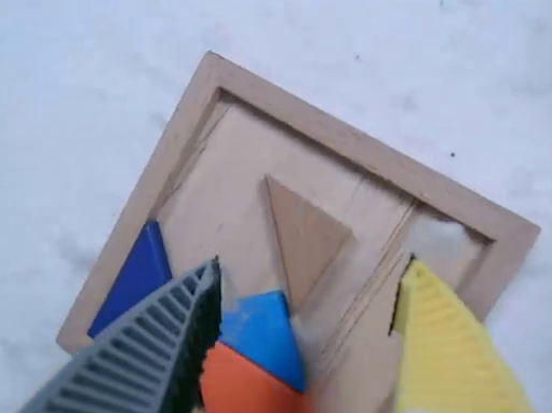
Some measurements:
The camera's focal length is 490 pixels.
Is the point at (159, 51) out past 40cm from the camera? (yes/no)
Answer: No
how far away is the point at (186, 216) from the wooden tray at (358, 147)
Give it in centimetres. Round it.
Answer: 7
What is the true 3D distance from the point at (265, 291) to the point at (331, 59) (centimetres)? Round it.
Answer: 8
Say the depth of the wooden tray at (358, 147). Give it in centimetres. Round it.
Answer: 17
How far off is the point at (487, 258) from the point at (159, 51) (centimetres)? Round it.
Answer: 13
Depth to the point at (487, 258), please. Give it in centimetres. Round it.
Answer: 16
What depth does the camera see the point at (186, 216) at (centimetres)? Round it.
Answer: 18
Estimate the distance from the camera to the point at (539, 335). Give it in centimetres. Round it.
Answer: 16
